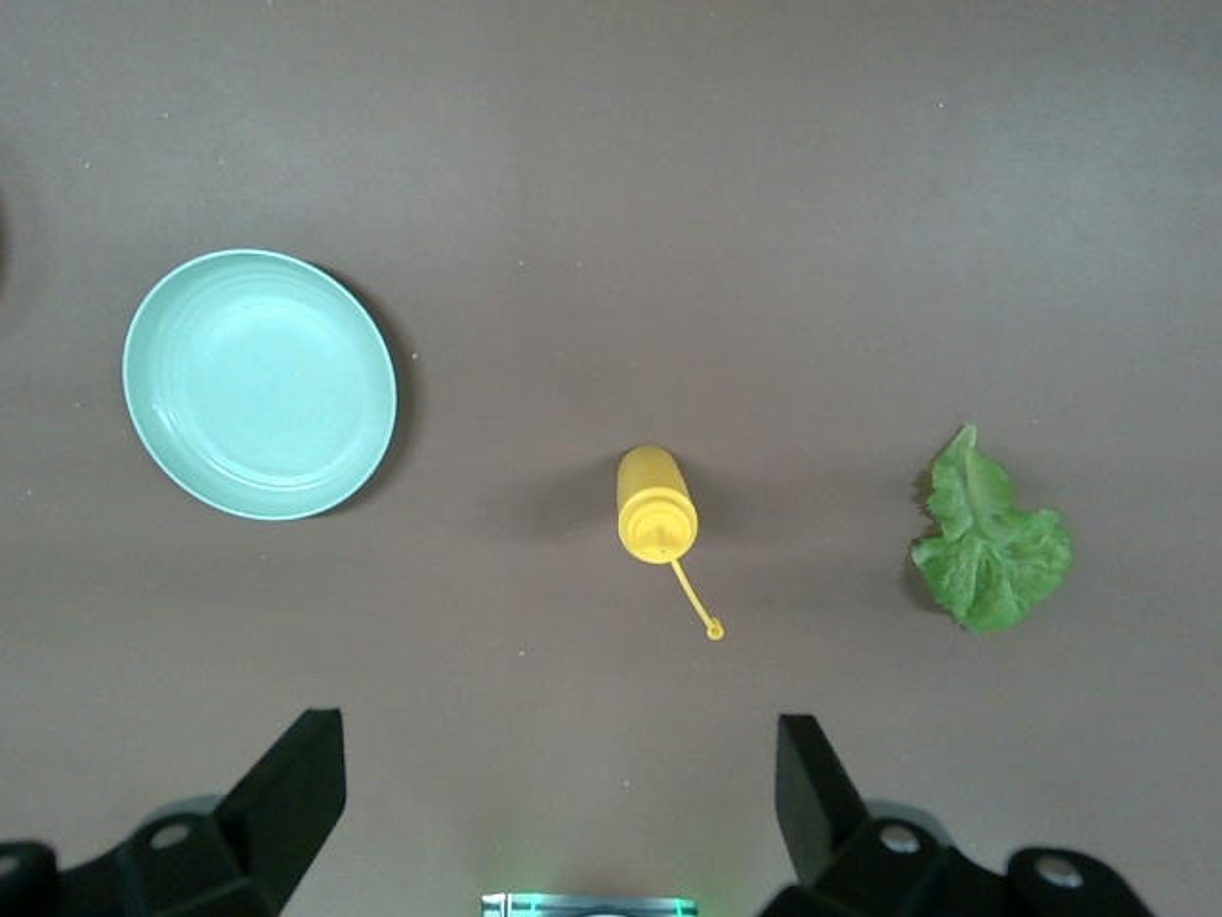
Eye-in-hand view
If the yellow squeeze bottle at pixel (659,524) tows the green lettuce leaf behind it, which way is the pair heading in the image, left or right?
Left.
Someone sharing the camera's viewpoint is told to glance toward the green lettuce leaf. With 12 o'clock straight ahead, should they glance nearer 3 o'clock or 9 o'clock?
3 o'clock.
